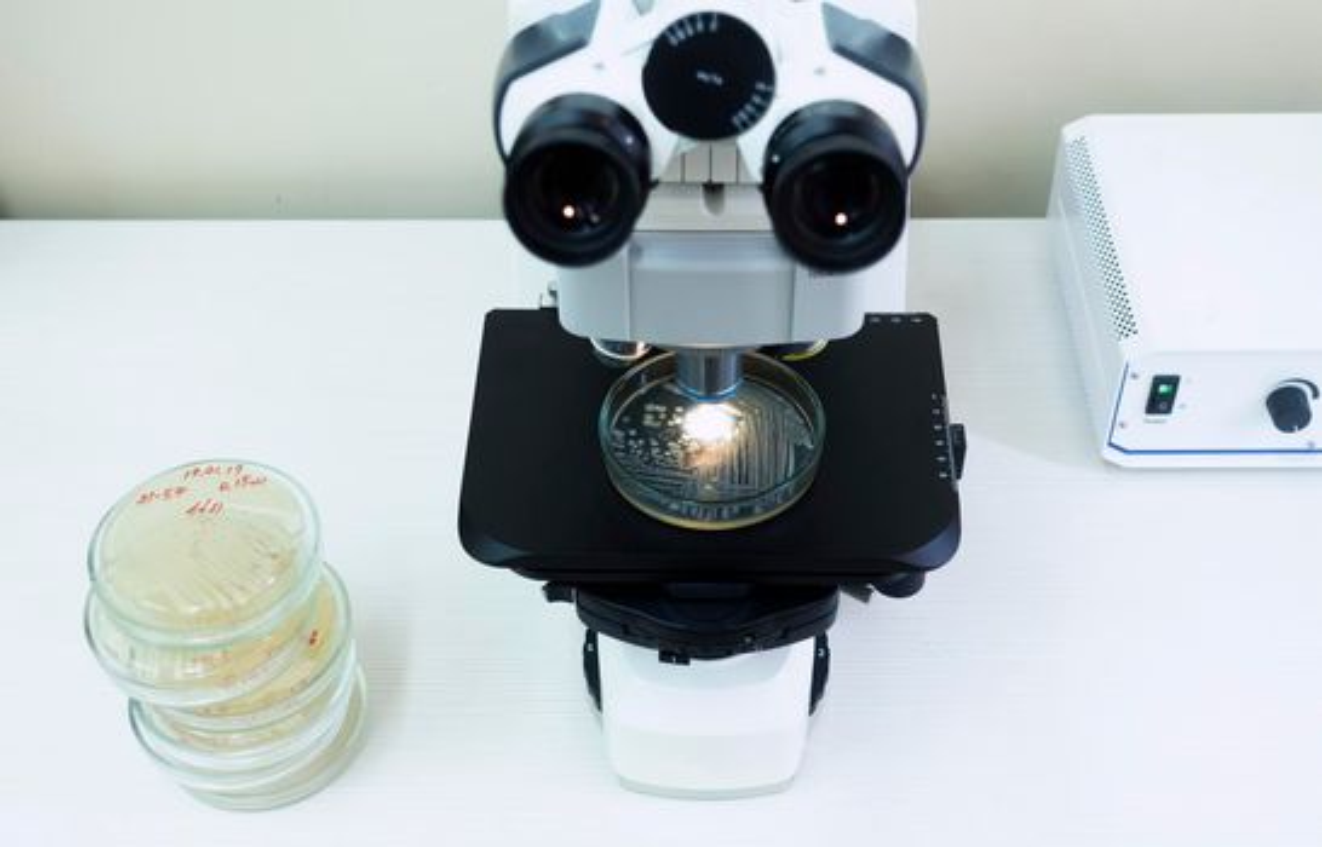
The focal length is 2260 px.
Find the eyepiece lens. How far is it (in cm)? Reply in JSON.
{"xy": [577, 182], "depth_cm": 76.1}
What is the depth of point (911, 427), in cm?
92.4
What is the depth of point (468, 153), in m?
1.221
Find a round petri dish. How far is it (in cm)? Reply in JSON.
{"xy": [199, 659], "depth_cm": 90.2}
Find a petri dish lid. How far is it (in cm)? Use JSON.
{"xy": [207, 552], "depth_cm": 91.7}
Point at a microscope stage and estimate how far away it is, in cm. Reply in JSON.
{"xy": [616, 543], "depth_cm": 87.2}
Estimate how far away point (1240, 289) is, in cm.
103.0
